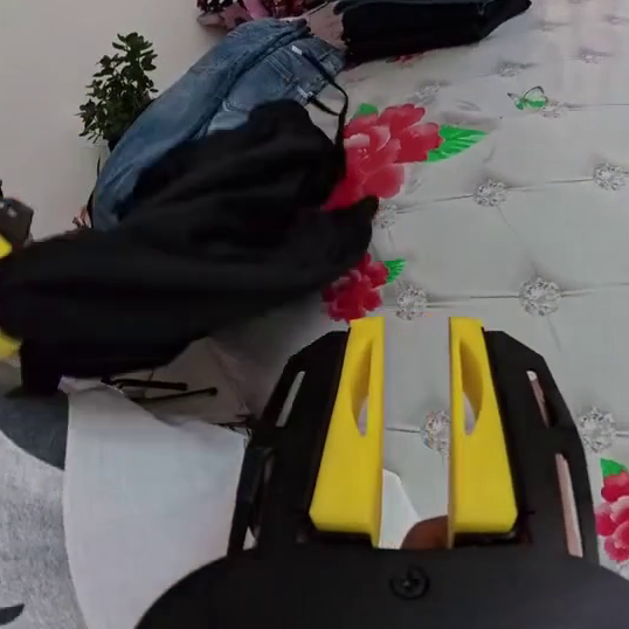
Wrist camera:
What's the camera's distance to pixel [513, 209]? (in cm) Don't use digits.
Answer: Twenty-six centimetres
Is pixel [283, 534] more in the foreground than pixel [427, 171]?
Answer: Yes
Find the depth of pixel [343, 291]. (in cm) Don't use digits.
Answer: Thirty-five centimetres
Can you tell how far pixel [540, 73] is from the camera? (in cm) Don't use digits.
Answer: Twenty-nine centimetres
